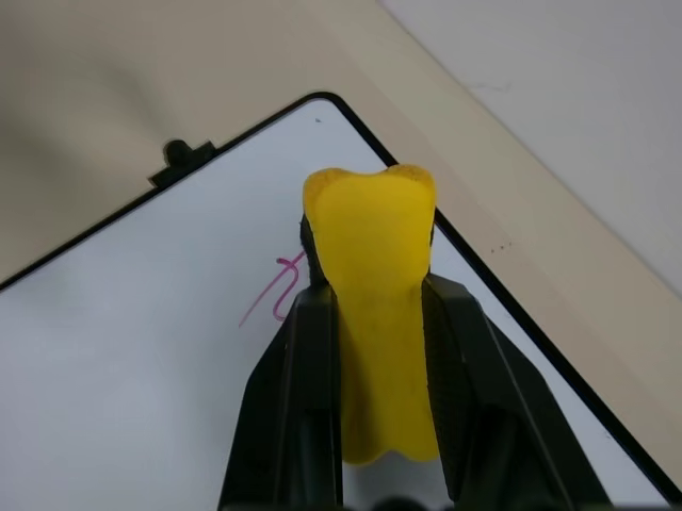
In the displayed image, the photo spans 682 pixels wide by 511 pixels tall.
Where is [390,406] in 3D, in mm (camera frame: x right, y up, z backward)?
(12, -33, -92)

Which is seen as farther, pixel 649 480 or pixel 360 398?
pixel 649 480

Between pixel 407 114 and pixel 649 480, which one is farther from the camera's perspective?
pixel 407 114

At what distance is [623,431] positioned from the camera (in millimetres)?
134

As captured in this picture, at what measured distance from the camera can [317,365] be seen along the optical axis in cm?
6.8

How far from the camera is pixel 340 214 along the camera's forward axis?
0.10m

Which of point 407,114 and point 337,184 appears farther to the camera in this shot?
point 407,114

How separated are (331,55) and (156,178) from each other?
119 mm

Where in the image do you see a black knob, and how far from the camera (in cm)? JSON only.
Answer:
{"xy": [181, 154], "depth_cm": 20.1}

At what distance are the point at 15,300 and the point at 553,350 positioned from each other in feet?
0.73

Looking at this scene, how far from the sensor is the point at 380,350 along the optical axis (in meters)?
0.09

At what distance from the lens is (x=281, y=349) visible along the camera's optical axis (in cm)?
7.6

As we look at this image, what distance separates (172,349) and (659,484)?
0.17 m

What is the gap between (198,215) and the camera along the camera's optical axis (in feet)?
0.60

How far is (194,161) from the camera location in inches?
7.77

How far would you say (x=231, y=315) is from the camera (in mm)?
167

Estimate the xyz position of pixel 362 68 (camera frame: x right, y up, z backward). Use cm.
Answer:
(1.5, 10.3, -23.1)
